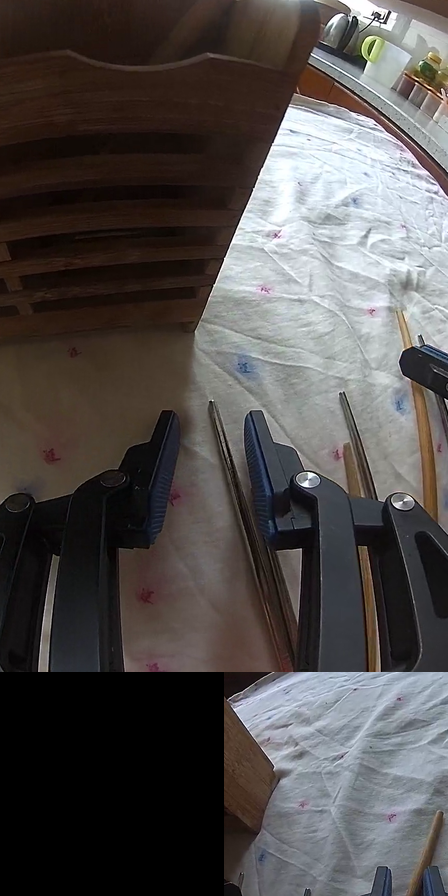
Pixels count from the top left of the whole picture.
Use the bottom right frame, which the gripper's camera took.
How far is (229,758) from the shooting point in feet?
0.631

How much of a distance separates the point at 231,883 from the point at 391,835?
0.113 meters

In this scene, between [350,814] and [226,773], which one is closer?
[350,814]

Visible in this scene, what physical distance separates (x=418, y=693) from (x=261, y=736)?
0.195 meters

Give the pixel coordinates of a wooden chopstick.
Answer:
[421,868]

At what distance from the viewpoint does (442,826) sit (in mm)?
131

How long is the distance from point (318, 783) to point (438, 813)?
0.322ft

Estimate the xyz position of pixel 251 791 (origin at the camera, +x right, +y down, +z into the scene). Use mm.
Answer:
(-70, 5, 209)

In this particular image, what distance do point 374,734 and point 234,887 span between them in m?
0.155

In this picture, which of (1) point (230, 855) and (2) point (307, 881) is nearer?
(2) point (307, 881)

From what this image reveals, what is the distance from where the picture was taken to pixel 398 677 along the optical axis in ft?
0.847

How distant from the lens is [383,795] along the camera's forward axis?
6.49 inches

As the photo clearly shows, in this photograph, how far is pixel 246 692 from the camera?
51.9 centimetres

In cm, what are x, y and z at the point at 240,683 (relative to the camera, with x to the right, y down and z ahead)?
(-59.0, -58.2, 141.7)

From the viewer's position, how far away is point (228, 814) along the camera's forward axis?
195mm

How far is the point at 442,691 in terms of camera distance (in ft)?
0.680

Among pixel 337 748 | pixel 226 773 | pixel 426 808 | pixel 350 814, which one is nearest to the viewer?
pixel 426 808

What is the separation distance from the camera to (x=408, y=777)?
0.164 m
